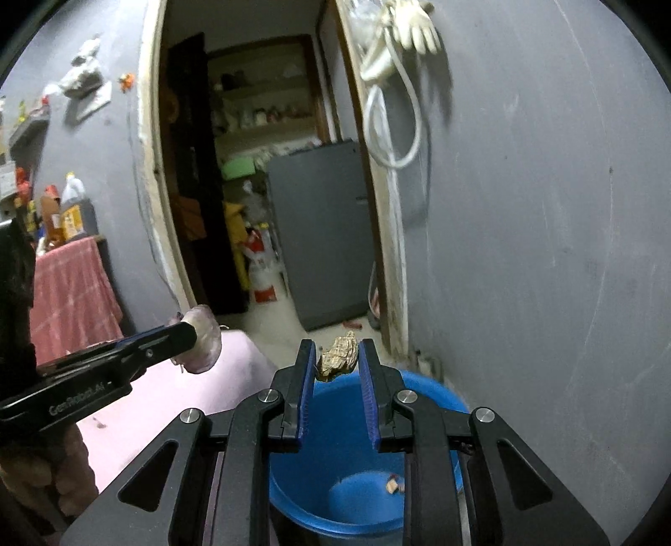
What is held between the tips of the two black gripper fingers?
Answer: A crumpled brownish scrap
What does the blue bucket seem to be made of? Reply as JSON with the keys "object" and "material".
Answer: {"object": "blue bucket", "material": "plastic"}
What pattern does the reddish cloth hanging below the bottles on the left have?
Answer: It has a checked pattern of crossing lines.
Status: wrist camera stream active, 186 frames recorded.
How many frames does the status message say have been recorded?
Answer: The status message says 186 frames have been recorded.
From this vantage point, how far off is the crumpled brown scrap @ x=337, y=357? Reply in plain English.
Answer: Somewhere near 121 millimeters.
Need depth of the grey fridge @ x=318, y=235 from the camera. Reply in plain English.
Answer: Maybe 1115 millimeters.
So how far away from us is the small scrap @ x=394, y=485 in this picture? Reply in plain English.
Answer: 371 millimeters from the camera.
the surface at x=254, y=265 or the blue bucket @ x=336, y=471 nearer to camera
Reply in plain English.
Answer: The blue bucket @ x=336, y=471 is closer.
